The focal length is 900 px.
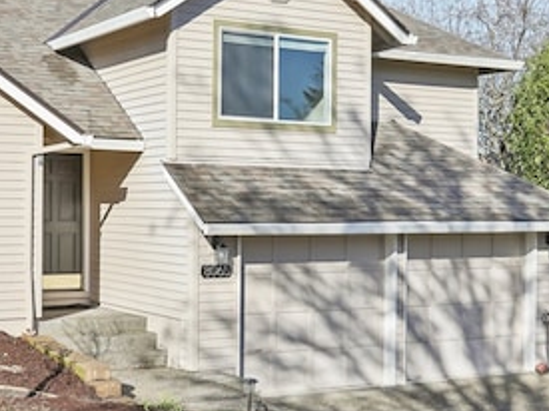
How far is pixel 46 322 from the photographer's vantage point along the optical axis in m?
12.6

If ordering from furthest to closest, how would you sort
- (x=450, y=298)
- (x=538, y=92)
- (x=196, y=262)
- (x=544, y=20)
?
1. (x=544, y=20)
2. (x=538, y=92)
3. (x=450, y=298)
4. (x=196, y=262)

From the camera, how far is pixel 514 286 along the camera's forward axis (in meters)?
14.1

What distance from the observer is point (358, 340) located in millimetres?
12423

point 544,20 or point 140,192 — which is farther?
point 544,20

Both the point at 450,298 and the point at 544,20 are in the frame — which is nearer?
the point at 450,298

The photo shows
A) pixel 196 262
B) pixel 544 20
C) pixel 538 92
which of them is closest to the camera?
pixel 196 262

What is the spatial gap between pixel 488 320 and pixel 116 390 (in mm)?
6325

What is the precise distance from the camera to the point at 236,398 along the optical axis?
1023 cm

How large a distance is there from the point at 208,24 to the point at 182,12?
0.42 metres

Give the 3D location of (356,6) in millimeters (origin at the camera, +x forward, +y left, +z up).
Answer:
(13279, -1177, 2897)

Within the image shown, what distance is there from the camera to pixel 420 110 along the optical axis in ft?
51.2

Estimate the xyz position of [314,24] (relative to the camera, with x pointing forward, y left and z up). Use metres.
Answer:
(12.94, -0.56, 2.58)

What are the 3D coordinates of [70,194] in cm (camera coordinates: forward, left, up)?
(1440, 331, 18)

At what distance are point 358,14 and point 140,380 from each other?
20.4ft

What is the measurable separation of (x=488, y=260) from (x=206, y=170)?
4.60 meters

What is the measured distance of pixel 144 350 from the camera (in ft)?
38.7

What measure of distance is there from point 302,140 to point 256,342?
307 cm

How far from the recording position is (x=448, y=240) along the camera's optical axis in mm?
13224

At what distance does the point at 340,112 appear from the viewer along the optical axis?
13265 millimetres

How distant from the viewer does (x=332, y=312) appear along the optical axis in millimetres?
12185

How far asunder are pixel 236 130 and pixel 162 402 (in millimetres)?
4461

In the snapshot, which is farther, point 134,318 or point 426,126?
point 426,126
